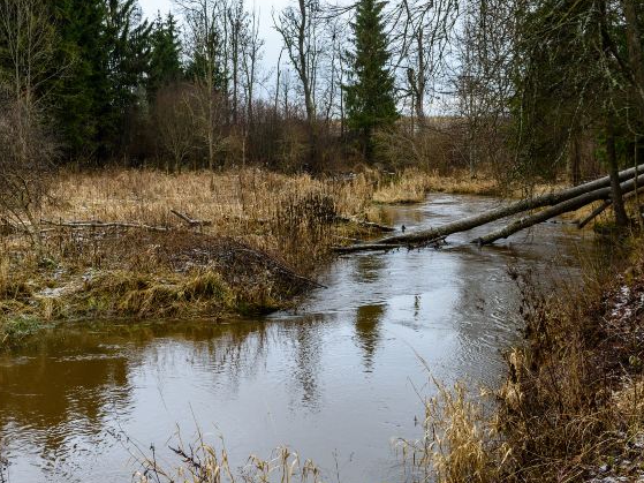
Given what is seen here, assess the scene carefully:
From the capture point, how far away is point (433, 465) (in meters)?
5.17

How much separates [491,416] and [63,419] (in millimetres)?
3915

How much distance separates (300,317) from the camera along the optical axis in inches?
401

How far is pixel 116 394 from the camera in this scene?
708cm

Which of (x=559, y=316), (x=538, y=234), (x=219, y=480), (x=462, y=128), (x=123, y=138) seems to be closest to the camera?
(x=219, y=480)

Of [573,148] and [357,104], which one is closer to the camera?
[573,148]

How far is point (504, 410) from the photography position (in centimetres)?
569

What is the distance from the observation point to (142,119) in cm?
3227

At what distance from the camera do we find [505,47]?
341 inches

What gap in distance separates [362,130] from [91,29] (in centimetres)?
1550

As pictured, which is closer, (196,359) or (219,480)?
(219,480)

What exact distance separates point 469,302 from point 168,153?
2319cm

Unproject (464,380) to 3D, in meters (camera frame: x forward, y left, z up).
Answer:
(7.15, -1.45, -1.42)

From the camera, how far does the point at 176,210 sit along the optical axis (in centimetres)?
1522

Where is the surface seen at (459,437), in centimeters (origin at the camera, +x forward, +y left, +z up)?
(503, -98, -141)

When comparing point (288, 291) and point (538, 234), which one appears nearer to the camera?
point (288, 291)

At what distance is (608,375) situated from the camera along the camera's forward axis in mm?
5861

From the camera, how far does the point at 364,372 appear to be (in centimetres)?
772

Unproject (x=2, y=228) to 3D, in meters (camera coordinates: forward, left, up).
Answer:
(11.83, 5.61, 0.23)

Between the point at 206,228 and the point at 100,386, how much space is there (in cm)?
715

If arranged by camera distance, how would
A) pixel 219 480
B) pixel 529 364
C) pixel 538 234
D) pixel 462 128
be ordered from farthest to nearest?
pixel 462 128 > pixel 538 234 > pixel 529 364 > pixel 219 480

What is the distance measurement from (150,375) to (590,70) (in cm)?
686

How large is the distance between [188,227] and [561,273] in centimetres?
673
